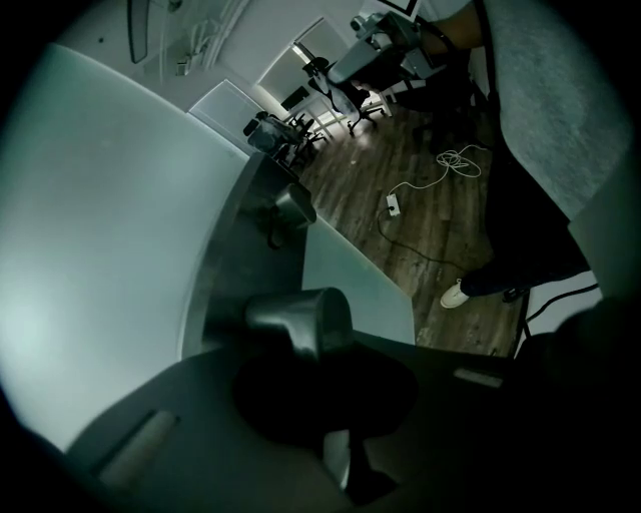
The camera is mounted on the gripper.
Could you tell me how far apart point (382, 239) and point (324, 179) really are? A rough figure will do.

129cm.

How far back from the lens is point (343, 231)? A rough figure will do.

139cm.

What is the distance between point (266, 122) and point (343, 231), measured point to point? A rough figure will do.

241cm.

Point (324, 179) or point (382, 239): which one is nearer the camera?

Point (382, 239).

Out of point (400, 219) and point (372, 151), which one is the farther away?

Point (372, 151).

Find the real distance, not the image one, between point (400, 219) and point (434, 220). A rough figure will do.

25cm.

